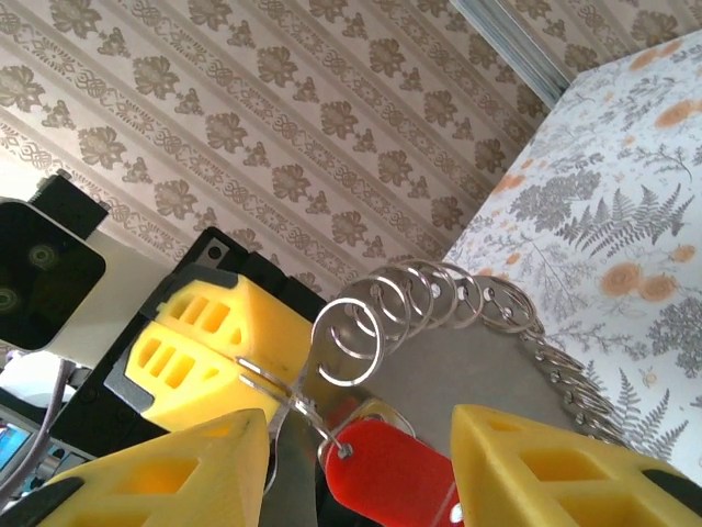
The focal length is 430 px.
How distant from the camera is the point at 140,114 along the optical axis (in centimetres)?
68.5

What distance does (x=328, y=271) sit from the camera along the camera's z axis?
0.799m

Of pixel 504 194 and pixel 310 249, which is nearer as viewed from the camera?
pixel 504 194

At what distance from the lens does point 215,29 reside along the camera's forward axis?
69.1 centimetres

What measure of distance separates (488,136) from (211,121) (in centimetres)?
51.7

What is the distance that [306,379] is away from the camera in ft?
0.379

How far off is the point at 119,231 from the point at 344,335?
2.316ft

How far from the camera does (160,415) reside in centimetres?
11.9

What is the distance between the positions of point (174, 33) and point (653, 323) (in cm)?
75.6

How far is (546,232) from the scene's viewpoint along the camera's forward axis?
0.570 m

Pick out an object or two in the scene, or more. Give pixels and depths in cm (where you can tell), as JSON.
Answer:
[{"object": "red-headed key", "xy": [393, 477]}, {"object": "floral worktop", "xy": [614, 166], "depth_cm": 53.9}]

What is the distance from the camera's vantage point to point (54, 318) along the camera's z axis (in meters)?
0.152

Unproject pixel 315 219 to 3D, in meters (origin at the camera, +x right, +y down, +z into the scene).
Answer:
(-0.070, -0.080, 0.778)

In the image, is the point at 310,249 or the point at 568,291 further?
the point at 310,249

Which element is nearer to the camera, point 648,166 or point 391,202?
point 648,166

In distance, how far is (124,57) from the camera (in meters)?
0.667

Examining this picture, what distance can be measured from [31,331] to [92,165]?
639mm

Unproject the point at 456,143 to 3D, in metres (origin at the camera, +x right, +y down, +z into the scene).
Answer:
(0.197, -0.230, 0.821)
